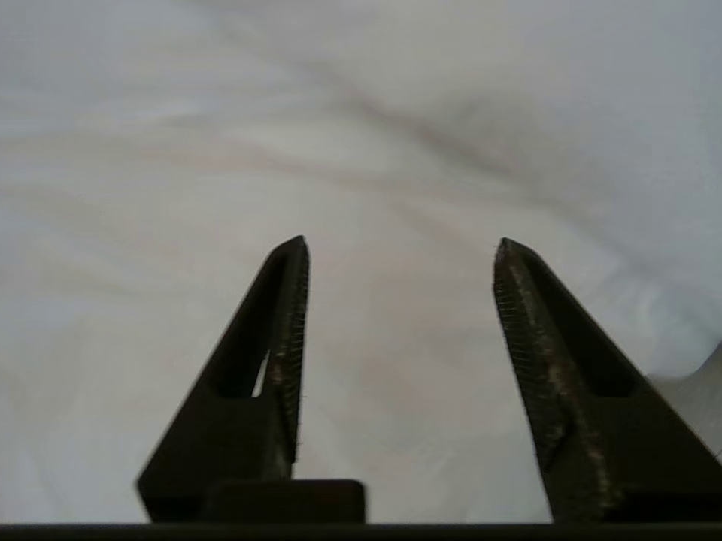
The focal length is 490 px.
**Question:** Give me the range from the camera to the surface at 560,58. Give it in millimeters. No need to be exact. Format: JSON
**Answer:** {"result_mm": 255}

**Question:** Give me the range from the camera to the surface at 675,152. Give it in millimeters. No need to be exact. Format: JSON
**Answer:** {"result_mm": 256}

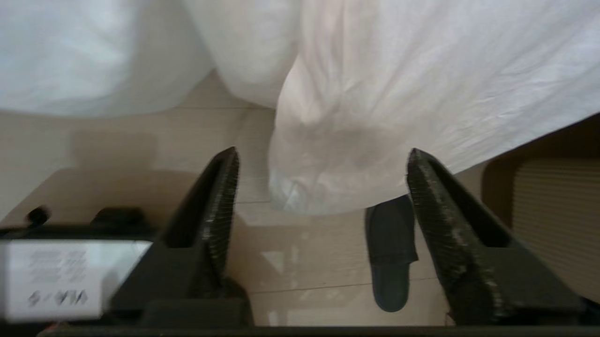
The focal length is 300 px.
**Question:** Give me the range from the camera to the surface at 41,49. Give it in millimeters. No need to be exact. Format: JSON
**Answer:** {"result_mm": 134}

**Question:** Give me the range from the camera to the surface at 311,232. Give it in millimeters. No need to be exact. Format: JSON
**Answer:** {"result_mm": 706}

